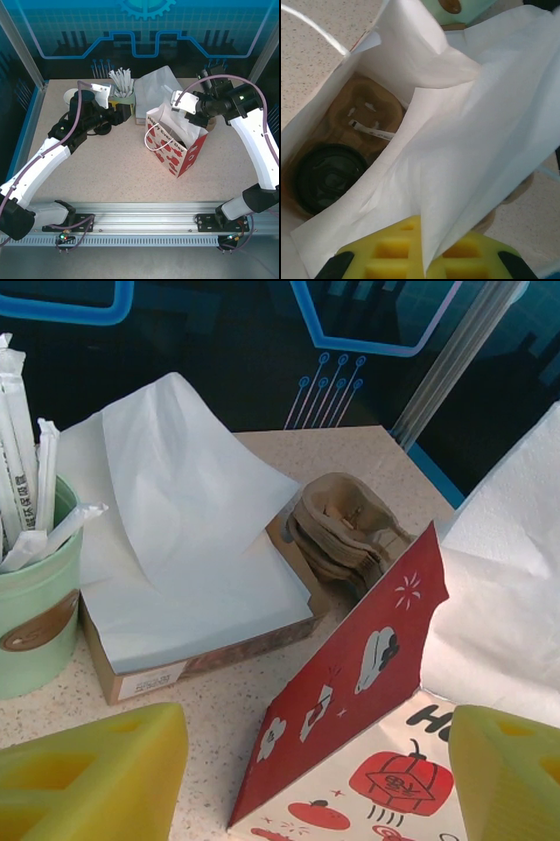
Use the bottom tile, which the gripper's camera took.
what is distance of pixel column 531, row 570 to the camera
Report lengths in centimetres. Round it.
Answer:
24 cm.
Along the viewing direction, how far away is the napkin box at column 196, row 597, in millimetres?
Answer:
440 mm.
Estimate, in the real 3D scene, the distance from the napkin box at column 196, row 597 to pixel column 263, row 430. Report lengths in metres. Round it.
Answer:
0.35 m.
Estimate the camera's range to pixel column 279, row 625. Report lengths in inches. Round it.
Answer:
18 in.
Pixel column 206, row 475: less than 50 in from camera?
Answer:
Yes.
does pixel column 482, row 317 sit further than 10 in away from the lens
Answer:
Yes.
